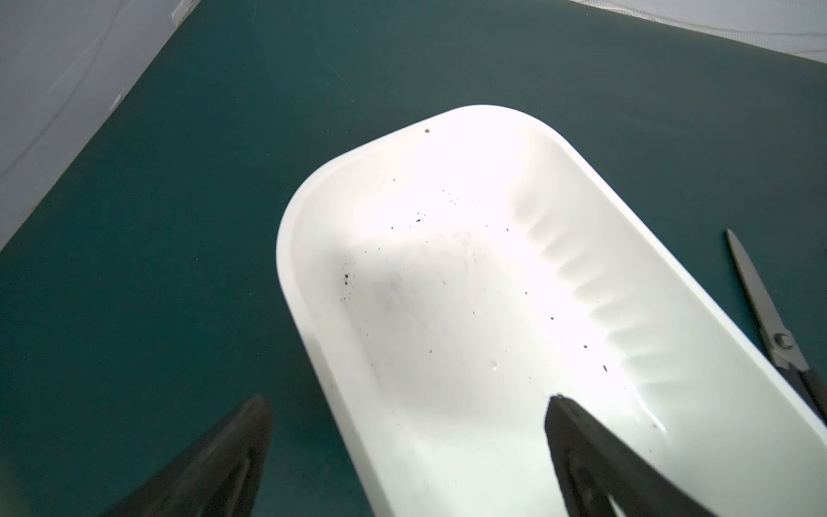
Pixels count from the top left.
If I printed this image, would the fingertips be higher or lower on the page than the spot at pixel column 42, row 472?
higher
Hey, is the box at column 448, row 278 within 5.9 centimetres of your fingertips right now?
no
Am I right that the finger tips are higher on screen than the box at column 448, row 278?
no
